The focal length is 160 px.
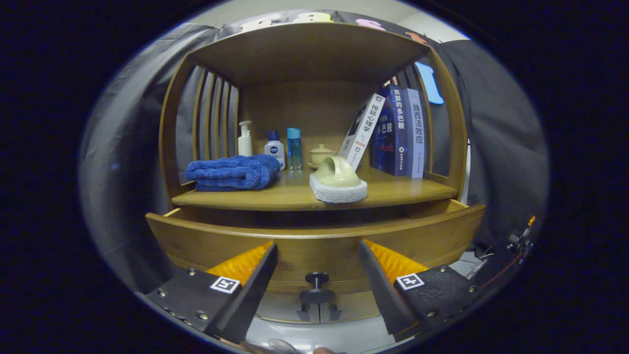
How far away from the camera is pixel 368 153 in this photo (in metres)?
0.533

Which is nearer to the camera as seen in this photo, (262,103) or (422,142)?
(422,142)

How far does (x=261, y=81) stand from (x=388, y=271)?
64.7cm

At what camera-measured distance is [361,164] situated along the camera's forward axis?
0.548m

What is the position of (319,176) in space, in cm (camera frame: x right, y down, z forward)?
(0.0, -1.3, 25.2)

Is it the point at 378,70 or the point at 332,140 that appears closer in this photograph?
the point at 378,70

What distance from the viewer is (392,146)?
359 mm

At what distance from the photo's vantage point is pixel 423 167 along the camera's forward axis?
1.076ft

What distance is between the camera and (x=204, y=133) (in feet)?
1.026

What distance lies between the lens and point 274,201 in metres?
0.217

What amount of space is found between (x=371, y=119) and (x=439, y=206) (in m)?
0.278

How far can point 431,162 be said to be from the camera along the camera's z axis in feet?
0.987

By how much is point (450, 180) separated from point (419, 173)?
9.7cm

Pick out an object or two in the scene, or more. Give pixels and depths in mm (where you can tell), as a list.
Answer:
- clear blue bottle (294, 149)
- pale green-handled scrubbing sponge (338, 183): 209 mm
- shelf roof (309, 49)
- white pump bottle (245, 138): 455 mm
- wooden drawer (212, 241)
- folded blue towel (231, 172): 254 mm

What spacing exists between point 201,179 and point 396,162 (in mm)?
434

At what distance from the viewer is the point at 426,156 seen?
0.313 m

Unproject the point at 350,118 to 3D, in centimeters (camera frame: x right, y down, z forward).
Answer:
(11.2, -26.7, 52.1)

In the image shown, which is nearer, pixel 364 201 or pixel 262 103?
pixel 364 201
